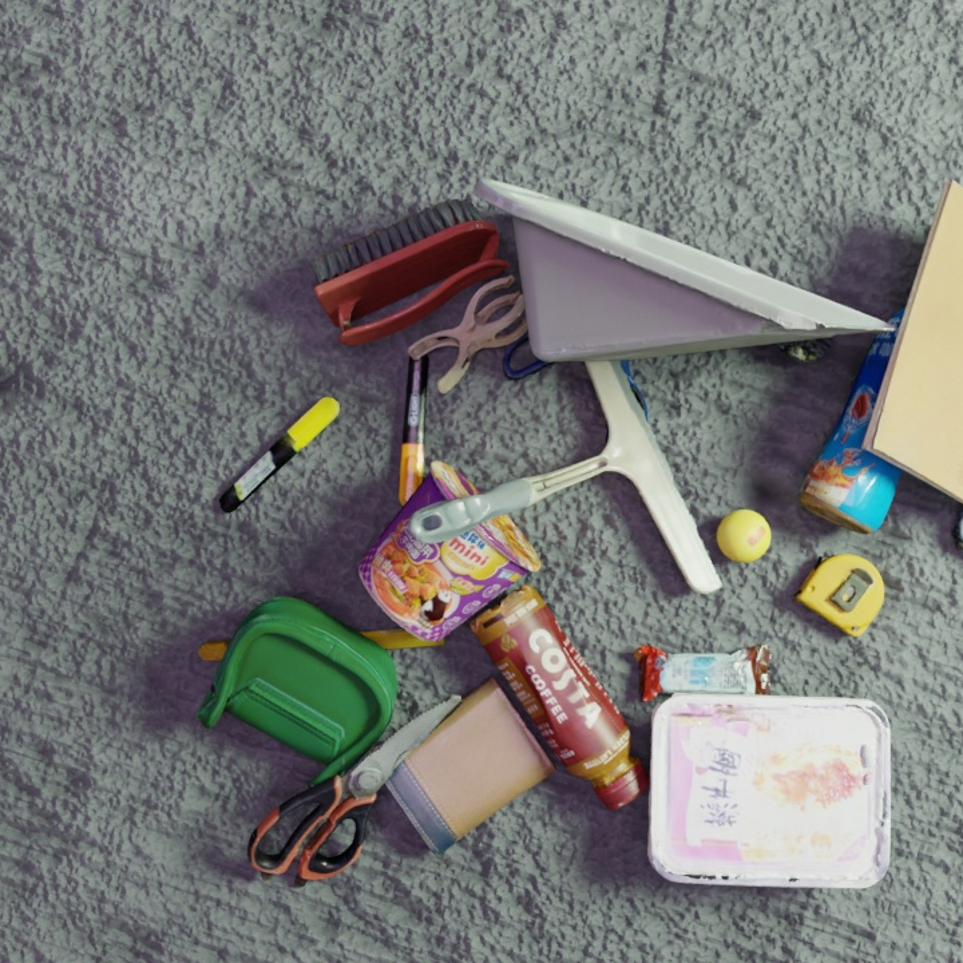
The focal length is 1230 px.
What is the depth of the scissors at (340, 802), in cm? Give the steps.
Opposite edges: (251, 836), (459, 703)
Real span across the view ≈ 18.2 cm
Span in the image = √((459 - 251)² + (836 - 703)²) = 247 px
Depth = focal length · real span / span in the image = 1230 · 18.2 / 247 = 90.6 cm
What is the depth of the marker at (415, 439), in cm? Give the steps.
Opposite edges: (411, 358), (406, 502)
Real span across the view ≈ 11.2 cm
Span in the image = √((411 - 406)² + (502 - 358)²) = 144 px
Depth = focal length · real span / span in the image = 1230 · 11.2 / 144 = 95.7 cm
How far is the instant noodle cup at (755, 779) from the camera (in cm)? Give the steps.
Opposite edges: (648, 793), (892, 793)
Real span across the view ≈ 18.1 cm
Span in the image = 892 - 648 = 244 px
Depth = focal length · real span / span in the image = 1230 · 18.1 / 244 = 91.2 cm
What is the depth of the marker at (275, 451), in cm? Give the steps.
Opposite edges: (221, 508), (337, 400)
Real span across the view ≈ 12.3 cm
Span in the image = √((337 - 221)² + (508 - 400)²) = 158 px
Depth = focal length · real span / span in the image = 1230 · 12.3 / 158 = 95.8 cm
